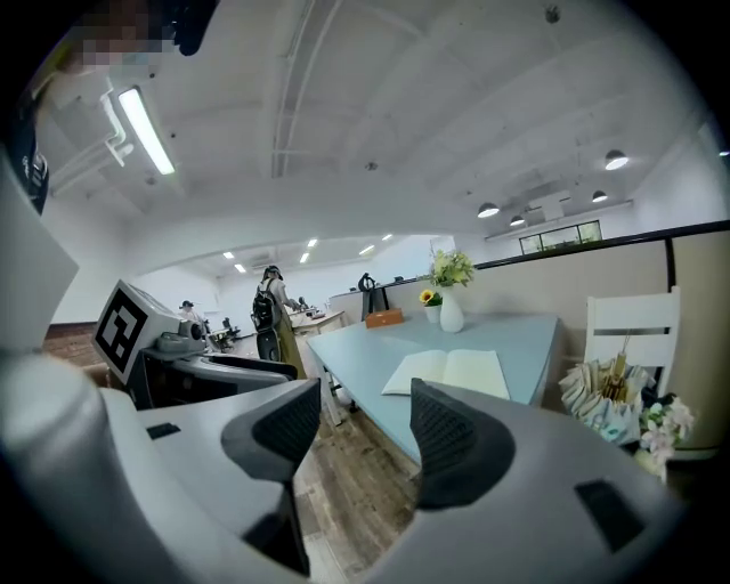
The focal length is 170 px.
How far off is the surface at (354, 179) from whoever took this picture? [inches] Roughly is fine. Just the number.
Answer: 121
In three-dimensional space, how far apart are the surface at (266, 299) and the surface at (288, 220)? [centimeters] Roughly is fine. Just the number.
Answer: 175
